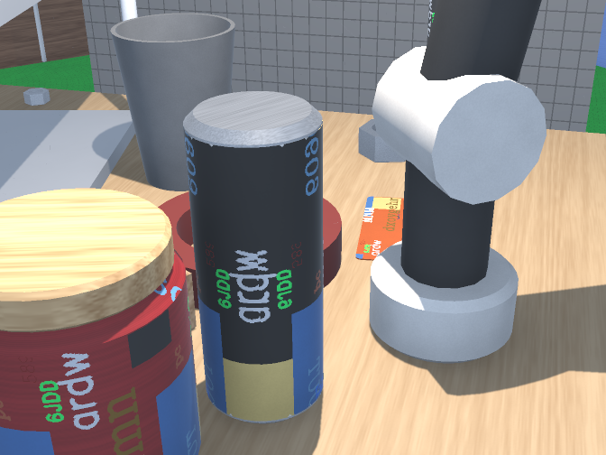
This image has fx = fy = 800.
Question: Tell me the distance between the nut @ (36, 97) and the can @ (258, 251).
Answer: 0.49 m

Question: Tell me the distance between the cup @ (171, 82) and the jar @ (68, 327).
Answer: 0.29 m

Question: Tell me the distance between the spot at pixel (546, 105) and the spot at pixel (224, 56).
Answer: 0.60 m

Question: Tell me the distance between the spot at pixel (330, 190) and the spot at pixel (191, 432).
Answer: 0.28 m

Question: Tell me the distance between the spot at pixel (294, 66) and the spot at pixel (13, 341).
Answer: 0.86 m

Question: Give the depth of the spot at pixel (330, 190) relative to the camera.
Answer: 0.56 m

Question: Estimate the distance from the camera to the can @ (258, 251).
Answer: 0.30 m

